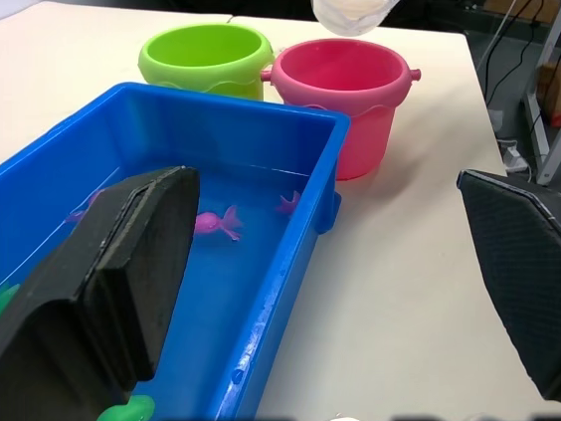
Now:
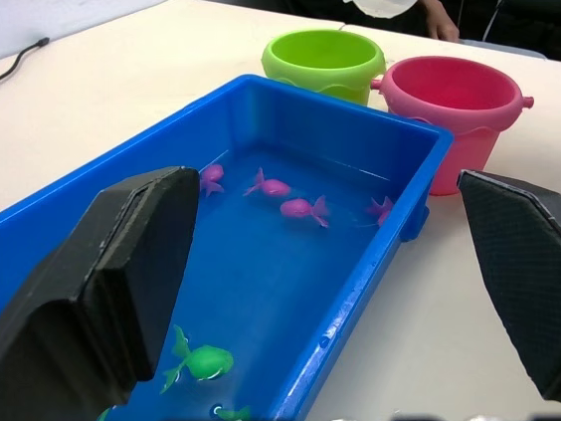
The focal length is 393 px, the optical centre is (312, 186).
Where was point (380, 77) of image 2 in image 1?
[269, 67]
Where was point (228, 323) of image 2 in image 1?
hidden
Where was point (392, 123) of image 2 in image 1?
[288, 114]
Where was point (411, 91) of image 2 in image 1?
[302, 78]
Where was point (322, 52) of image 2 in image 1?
[206, 48]
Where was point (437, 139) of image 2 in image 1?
[334, 124]
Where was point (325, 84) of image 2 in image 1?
[212, 82]
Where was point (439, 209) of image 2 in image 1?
[350, 193]
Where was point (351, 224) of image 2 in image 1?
[264, 226]
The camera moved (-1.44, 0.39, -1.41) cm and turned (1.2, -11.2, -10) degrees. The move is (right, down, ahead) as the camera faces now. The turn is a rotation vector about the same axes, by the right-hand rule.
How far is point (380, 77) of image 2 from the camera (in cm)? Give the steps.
In image 1: (269, 67)
Lens distortion: small
Corrected for the turn = (269, 67) rotated by (-1.2, 11.2, 10) degrees = (366, 77)
Parallax in x = 366 - 380 = -14 px
Pixels from centre = 366 - 312 = 54 px
Depth = (focal length * move right - pixels from centre * move ahead) / parallax = (393 * (-1.44) - 54 * (-1.41)) / (-14) = (-565.92 - (-76.14)) / (-14) = -489.78 / (-14) = 35.0 cm
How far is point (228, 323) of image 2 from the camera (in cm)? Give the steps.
In image 1: hidden, so can't triangulate
Depth ~ 23.6 cm
